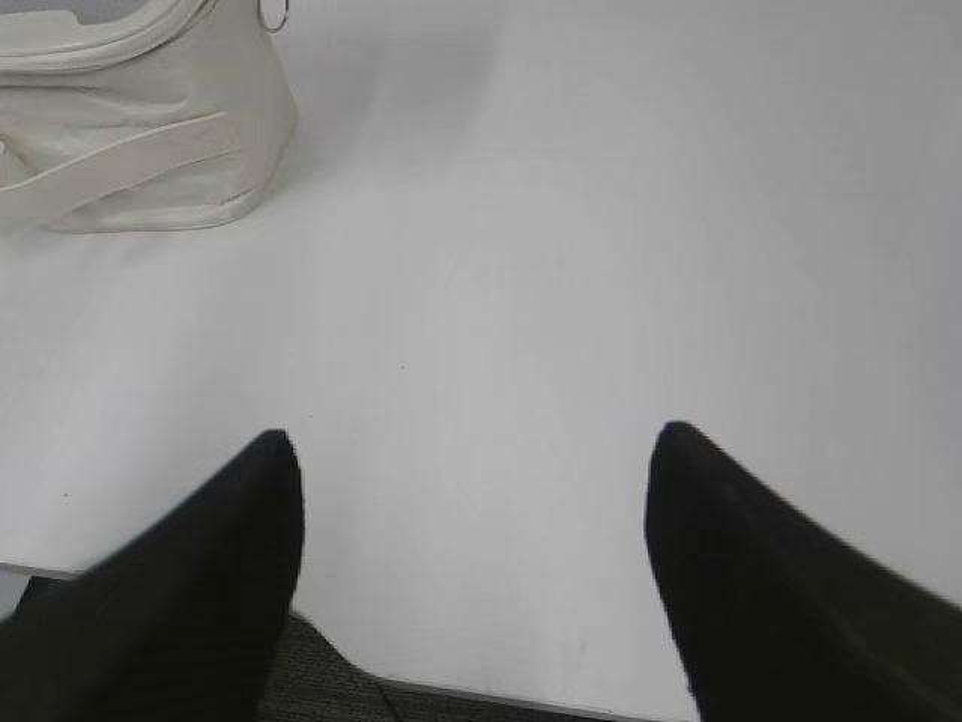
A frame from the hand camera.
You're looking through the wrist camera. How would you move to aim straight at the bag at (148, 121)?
Left by 16 cm, up by 2 cm.

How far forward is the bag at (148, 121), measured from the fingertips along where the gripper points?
Around 29 cm.

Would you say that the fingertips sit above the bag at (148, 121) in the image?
No.

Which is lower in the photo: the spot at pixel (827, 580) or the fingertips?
The spot at pixel (827, 580).

